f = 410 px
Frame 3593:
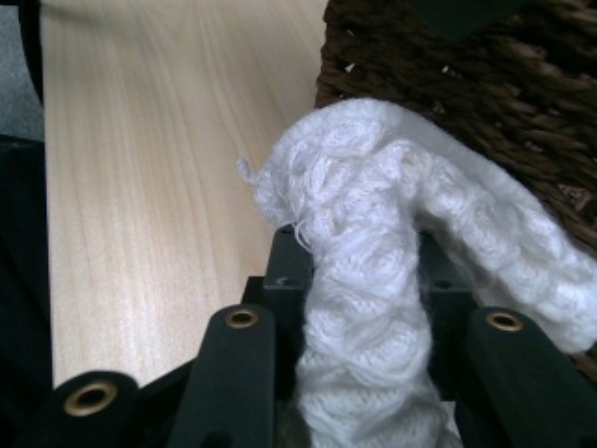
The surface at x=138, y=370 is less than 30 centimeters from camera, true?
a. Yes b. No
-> a
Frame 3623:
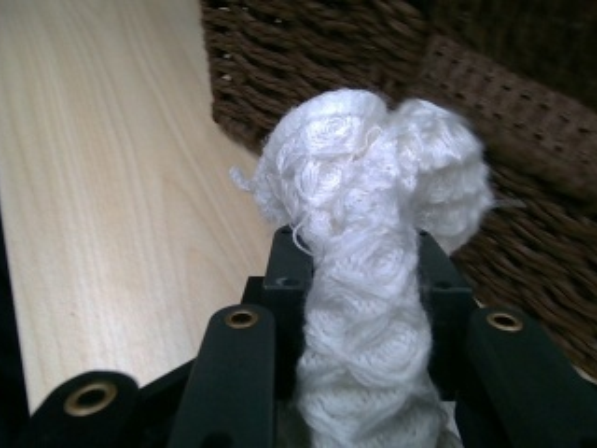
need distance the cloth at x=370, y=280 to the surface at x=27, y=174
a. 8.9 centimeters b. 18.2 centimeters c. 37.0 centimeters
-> b
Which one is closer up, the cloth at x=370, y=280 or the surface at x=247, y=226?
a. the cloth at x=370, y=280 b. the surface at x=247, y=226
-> a
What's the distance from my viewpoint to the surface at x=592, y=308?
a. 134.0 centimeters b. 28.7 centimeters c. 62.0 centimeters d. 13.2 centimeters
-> d
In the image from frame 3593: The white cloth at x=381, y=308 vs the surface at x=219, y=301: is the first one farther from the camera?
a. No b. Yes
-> a
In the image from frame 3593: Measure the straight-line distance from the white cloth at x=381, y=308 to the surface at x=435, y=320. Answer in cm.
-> 1.2 centimeters.
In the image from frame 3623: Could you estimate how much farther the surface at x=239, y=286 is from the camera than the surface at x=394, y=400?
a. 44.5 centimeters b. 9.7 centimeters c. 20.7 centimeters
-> b
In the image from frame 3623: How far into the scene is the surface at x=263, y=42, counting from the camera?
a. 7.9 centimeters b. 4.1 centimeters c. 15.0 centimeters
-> c
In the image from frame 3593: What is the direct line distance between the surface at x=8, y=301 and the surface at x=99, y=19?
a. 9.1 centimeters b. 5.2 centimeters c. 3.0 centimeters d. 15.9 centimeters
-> d
